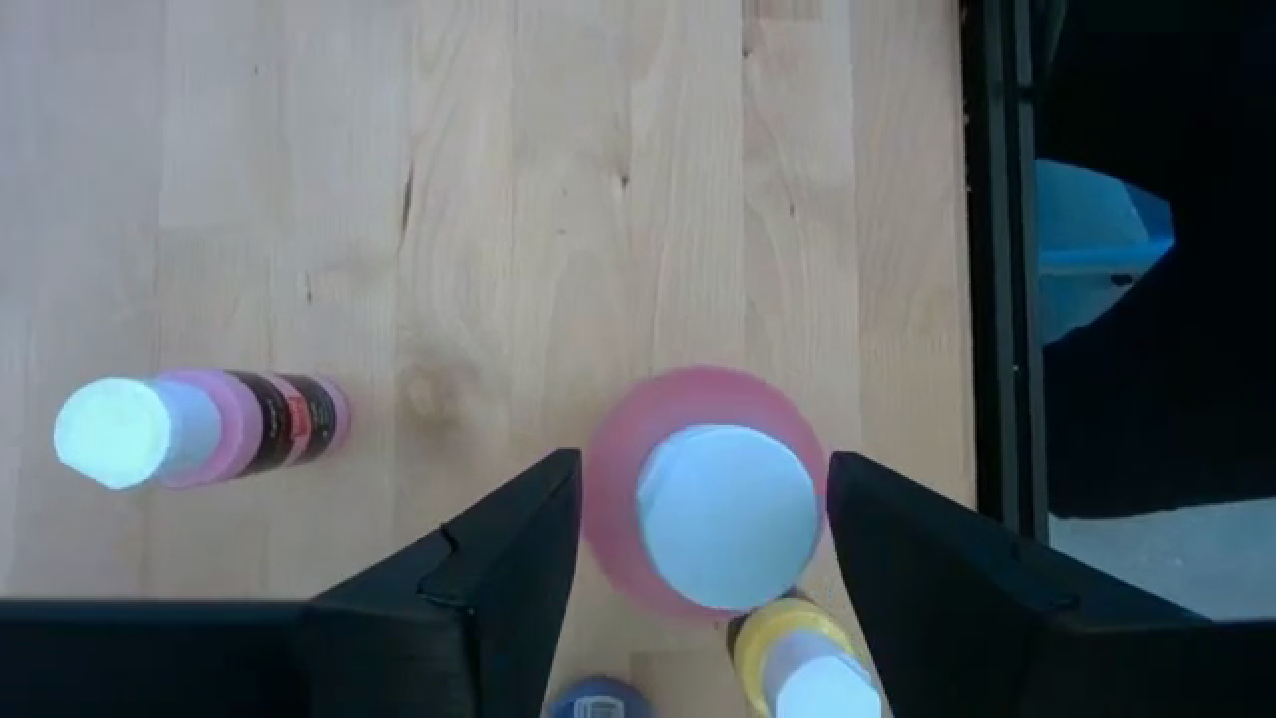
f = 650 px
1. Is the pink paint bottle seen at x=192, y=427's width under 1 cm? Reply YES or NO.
NO.
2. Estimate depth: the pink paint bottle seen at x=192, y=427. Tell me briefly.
Maybe 16.3 cm.
